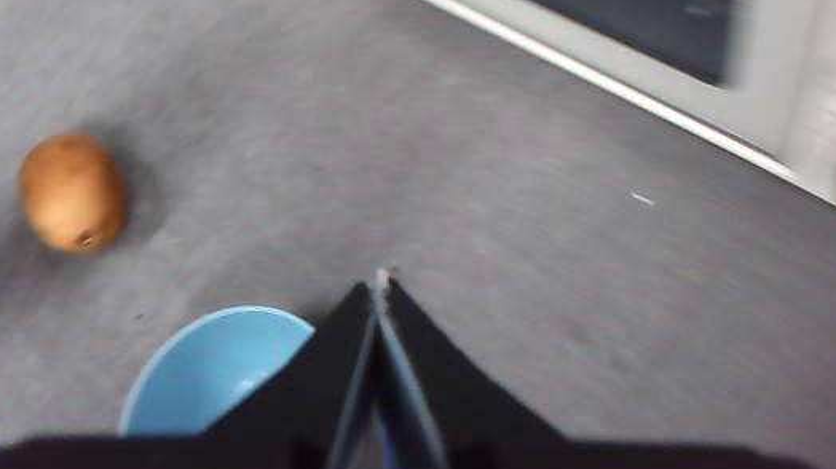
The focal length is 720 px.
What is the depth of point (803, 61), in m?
0.293
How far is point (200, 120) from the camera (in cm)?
52.4
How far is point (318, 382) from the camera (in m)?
0.091
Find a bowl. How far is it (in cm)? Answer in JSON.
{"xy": [214, 370], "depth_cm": 39.7}
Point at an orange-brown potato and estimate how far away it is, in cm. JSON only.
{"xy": [72, 190], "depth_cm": 44.7}
